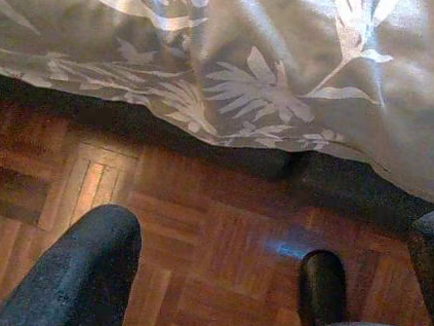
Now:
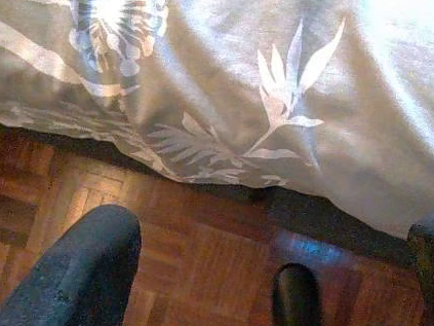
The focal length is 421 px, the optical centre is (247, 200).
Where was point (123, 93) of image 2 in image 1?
[191, 25]
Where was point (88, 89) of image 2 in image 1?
[153, 22]
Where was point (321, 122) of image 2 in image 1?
[391, 59]
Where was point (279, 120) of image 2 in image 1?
[353, 53]
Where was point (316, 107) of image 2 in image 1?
[388, 42]
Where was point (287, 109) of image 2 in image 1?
[362, 41]
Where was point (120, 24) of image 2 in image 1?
out of view
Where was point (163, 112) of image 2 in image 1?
[230, 47]
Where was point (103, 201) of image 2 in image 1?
[117, 178]
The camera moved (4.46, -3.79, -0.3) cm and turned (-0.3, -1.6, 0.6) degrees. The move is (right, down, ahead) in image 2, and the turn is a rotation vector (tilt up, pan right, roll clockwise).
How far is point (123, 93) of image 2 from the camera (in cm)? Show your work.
Same point in image 1: (191, 25)
Lens distortion: small
Without the rotation = (191, 25) rotated by (0.3, 1.6, -0.6) degrees = (201, 24)
Shift in x = 201 - 123 = 78 px
Pixels from centre = 201 - 247 = -46 px
Depth = (focal length * move right - pixels from centre * move ahead) / shift = (421 * 4.46 - (-46) * (-0.3)) / 78 = (1877.66 - 13.8) / 78 = 1863.86 / 78 = 23.9 cm
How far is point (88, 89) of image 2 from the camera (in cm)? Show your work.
Same point in image 1: (153, 22)
Lens distortion: small
Without the rotation = (153, 22) rotated by (0.3, 1.6, -0.6) degrees = (163, 21)
Shift in x = 163 - 88 = 75 px
Pixels from centre = 163 - 247 = -84 px
Depth = (focal length * move right - pixels from centre * move ahead) / shift = (421 * 4.46 - (-84) * (-0.3)) / 75 = (1877.66 - 25.2) / 75 = 1852.46 / 75 = 24.7 cm
